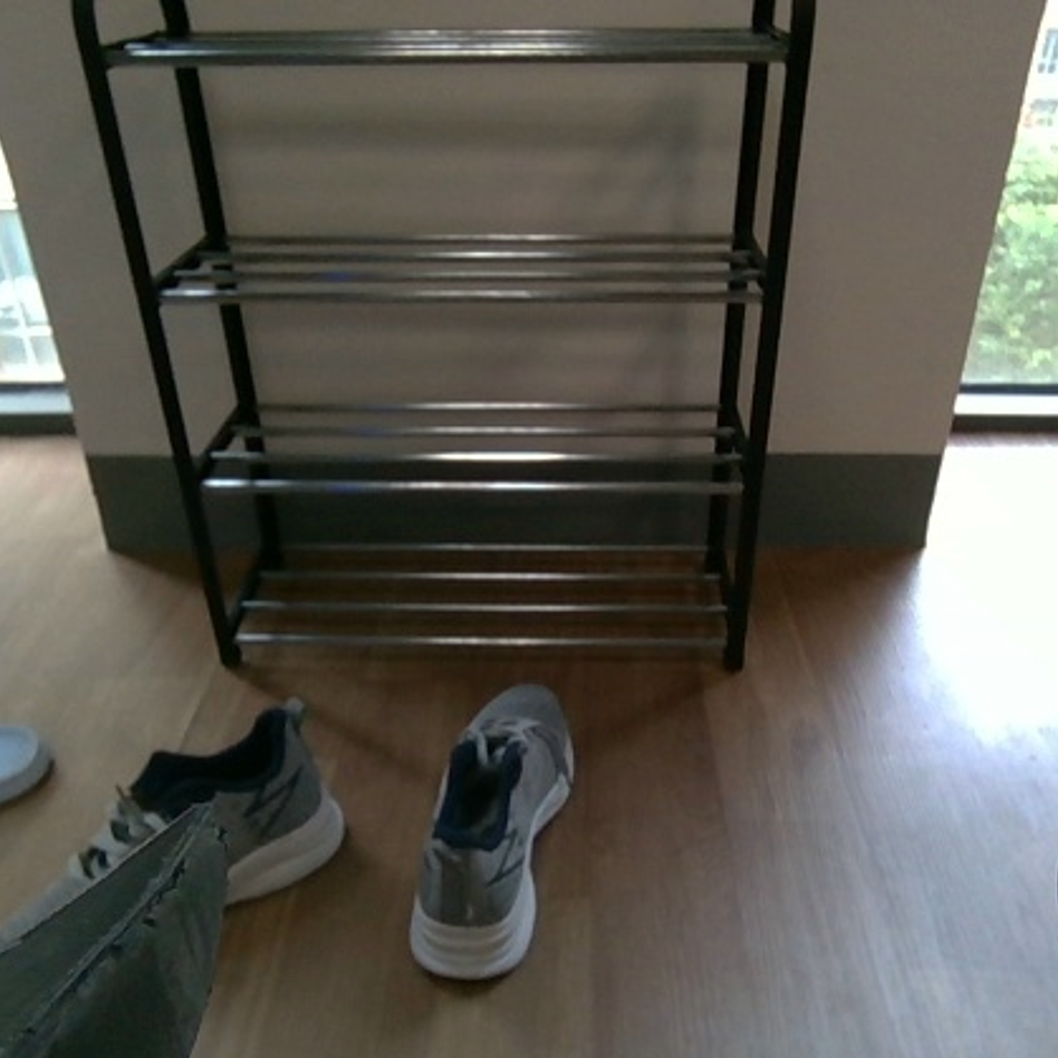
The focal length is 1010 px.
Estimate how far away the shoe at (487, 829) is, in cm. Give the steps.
True size: about 6.9 cm
Endpoints: (435, 816), (531, 841)
Size in pixels = sqrt((531 - 435)^2 + (841 - 816)^2) = 99 px
Distance from the camera = focal length * true size / size in pixels = 1010 * 6.9 / 99 = 70.4 cm
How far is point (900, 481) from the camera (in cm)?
115.5
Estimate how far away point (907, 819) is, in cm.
82.2
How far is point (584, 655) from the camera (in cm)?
100.4
